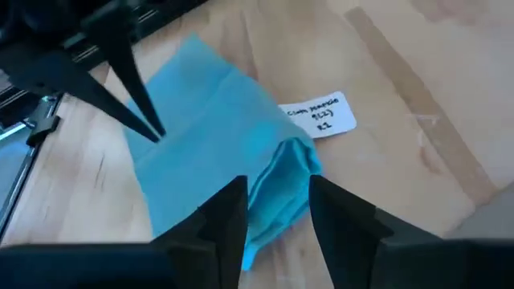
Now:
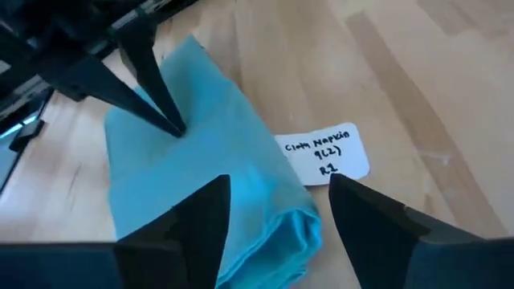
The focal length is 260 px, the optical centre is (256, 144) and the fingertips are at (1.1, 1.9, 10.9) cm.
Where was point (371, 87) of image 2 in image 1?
[366, 65]
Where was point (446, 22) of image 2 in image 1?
[429, 14]
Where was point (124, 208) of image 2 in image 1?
[155, 183]
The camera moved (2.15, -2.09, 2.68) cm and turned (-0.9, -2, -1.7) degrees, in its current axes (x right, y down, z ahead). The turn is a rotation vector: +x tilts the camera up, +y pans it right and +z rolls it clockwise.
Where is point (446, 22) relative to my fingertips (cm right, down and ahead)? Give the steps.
Match in image 1: (429, 14)
Lens distortion: small, but there's too little parallax to triangulate reliably
Depth ~ 15.6 cm
Right of the camera = (x - centre x) * depth / focal length = (446 - 256) * 15.6 / 260 = 11.4 cm
Down from the camera = (y - centre y) * depth / focal length = (22 - 144) * 15.6 / 260 = -7.3 cm
From the fingertips = (right, down, depth) - fingertips = (11.4, -7.3, 15.6) - (1.1, 1.9, 10.9) = (10.3, -9.2, 4.7) cm
Between the fingers? no
